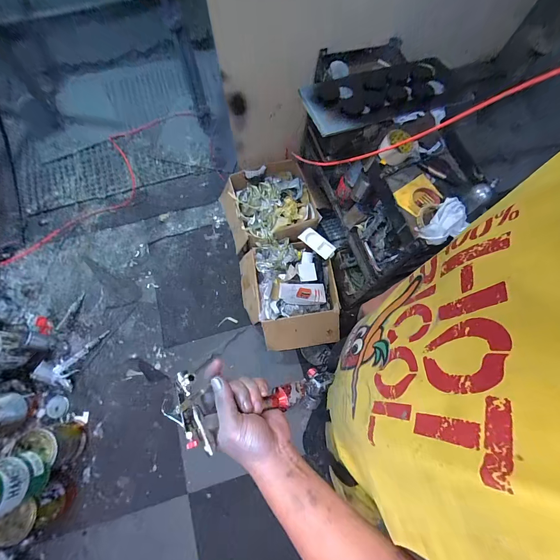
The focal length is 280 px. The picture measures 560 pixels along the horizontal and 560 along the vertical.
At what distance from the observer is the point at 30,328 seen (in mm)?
1376

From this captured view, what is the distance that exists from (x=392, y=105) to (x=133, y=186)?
1401 mm

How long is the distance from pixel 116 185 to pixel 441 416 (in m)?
1.862

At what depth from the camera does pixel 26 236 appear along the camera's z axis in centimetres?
150.3

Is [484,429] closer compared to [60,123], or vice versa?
[484,429]

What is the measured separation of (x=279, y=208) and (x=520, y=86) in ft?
2.839

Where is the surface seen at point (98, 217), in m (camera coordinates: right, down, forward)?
(-1.004, -0.348, 1.542)

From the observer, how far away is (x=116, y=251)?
147.4 centimetres

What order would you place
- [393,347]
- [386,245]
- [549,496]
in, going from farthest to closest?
1. [386,245]
2. [393,347]
3. [549,496]

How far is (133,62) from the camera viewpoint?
167.3 centimetres

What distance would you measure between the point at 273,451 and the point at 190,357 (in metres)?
1.082

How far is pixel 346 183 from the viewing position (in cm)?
105.7

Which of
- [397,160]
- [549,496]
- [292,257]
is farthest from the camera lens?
[292,257]

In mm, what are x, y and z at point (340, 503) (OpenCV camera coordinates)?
(68, 250, 312)

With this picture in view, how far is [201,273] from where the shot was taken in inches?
57.00

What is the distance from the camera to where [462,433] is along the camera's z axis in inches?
7.11

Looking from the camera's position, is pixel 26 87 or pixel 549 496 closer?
pixel 549 496

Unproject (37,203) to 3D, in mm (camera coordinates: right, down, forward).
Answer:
(-1365, -430, 1568)

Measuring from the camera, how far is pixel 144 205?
158.1 centimetres

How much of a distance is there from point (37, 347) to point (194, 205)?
100.2 cm

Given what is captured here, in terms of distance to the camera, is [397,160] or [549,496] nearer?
[549,496]

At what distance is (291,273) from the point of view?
120.1cm

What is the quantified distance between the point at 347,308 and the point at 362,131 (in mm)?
822
